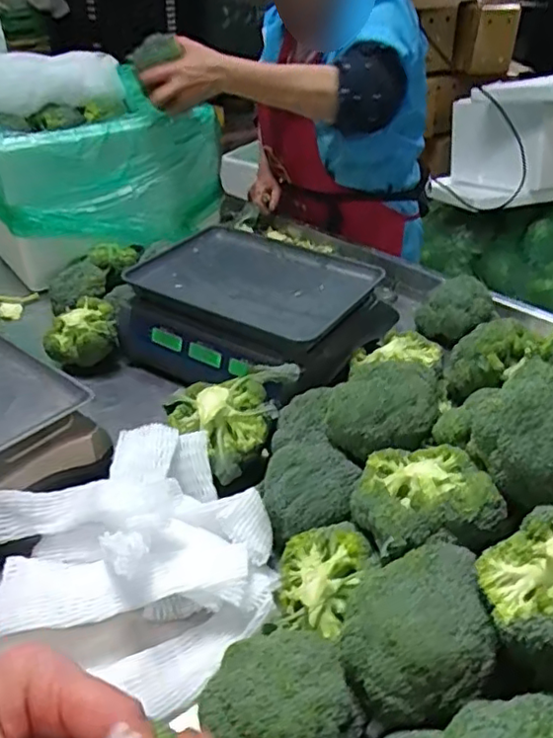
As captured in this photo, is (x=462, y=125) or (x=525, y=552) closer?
(x=525, y=552)

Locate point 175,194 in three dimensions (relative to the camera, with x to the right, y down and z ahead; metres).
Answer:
(-0.184, -0.318, 1.143)

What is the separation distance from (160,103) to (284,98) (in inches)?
8.78

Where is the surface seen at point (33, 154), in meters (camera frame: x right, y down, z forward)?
(-0.395, -0.347, 1.021)

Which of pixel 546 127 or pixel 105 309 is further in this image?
pixel 546 127

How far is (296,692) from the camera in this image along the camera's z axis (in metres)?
0.449

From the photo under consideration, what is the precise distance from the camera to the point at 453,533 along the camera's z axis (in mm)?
509

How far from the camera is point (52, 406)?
70.1cm

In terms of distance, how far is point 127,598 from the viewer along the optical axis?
21.84 inches

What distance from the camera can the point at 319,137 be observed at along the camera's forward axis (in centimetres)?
118.9

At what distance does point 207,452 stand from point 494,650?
14.47 inches

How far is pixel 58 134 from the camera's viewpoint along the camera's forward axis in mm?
1022

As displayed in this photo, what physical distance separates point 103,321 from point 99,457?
0.854 feet

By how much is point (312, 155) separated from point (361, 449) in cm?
82.1

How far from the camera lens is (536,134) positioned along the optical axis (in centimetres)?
186.8

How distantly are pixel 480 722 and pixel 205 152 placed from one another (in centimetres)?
108.8

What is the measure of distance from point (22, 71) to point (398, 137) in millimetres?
804

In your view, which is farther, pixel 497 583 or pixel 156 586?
pixel 156 586

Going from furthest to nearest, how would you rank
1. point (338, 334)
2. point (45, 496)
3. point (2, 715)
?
point (338, 334), point (45, 496), point (2, 715)

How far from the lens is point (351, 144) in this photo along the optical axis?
1.159 meters

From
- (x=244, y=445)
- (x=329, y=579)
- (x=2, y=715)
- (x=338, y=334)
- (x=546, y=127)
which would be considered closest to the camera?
(x=2, y=715)

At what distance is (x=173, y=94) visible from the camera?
1089 mm

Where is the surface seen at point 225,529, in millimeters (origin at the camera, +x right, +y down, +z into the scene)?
(-49, 155, 597)
